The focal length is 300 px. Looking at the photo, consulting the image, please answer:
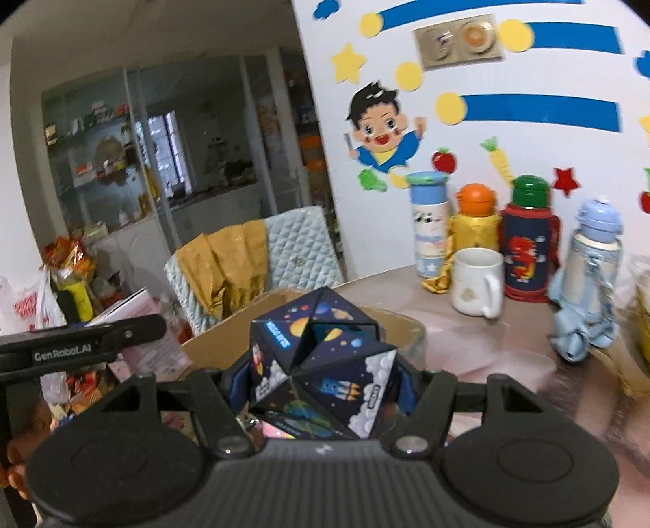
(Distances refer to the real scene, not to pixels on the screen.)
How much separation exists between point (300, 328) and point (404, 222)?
611 millimetres

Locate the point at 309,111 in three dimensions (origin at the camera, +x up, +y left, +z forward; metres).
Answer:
(1.806, 0.160, 2.782)

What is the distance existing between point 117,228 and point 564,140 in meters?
2.403

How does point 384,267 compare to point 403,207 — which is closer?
point 403,207

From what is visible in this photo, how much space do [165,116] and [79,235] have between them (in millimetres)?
2755

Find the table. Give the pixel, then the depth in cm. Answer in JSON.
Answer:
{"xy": [487, 345], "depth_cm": 36.4}

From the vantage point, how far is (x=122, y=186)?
72.13 inches

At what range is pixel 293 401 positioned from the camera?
104 millimetres

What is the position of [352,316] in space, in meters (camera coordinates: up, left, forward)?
(-0.014, -0.012, 0.130)

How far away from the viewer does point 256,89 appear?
2.505m

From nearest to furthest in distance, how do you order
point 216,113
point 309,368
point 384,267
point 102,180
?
point 309,368
point 384,267
point 102,180
point 216,113

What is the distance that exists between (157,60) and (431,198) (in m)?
2.503

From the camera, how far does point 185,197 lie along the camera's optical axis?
377.6 cm

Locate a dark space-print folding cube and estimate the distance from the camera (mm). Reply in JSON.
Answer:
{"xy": [325, 366], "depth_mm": 103}

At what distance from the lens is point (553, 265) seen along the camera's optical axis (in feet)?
1.314

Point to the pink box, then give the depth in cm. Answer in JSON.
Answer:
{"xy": [134, 309], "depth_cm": 19.2}

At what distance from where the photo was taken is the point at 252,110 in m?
2.603

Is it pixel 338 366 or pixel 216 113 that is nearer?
pixel 338 366

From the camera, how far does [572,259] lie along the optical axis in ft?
1.119

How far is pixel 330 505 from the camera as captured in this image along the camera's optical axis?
0.040m
